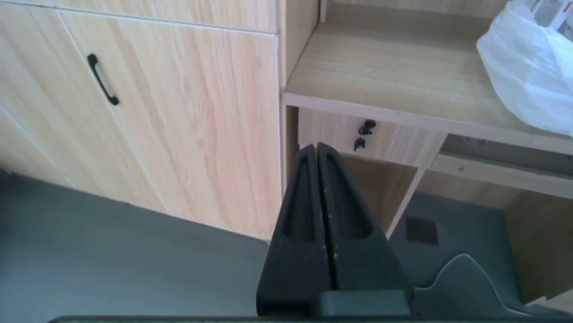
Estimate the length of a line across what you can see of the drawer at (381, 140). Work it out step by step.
Real size ≈ 26.4 cm
Endpoints: (299, 126), (438, 151)
Size in pixels = √((438 − 299)² + (151 − 126)²) = 141 px
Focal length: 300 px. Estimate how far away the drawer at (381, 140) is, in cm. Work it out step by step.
Depth = focal length × real size ÷ size in pixels = 300 × 26.4 ÷ 141 = 56.2 cm
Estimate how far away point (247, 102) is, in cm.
57.3
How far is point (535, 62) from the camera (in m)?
0.43
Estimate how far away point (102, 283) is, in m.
0.94
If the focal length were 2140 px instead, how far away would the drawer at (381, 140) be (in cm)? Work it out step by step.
Depth = focal length × real size ÷ size in pixels = 2140 × 26.4 ÷ 141 = 400.7 cm
